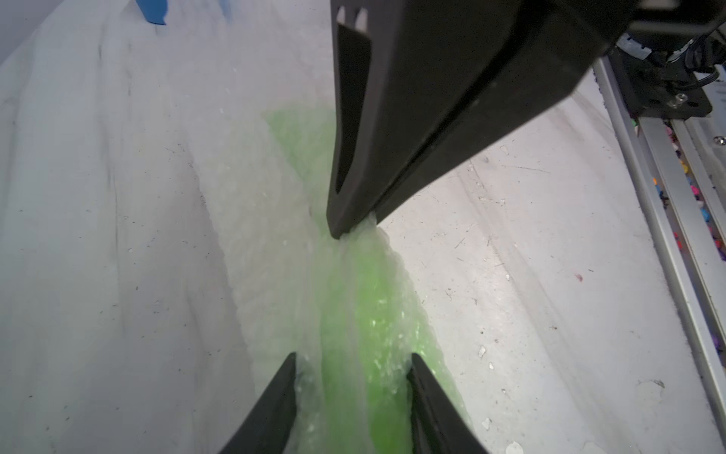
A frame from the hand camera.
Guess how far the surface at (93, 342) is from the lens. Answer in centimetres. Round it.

19 centimetres

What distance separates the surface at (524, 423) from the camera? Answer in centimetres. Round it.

16 centimetres

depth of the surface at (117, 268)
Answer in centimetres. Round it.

21 centimetres

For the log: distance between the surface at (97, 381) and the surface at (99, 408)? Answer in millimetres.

16 millimetres

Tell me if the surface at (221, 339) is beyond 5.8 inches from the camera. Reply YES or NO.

YES

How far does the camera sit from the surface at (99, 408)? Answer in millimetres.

170 millimetres

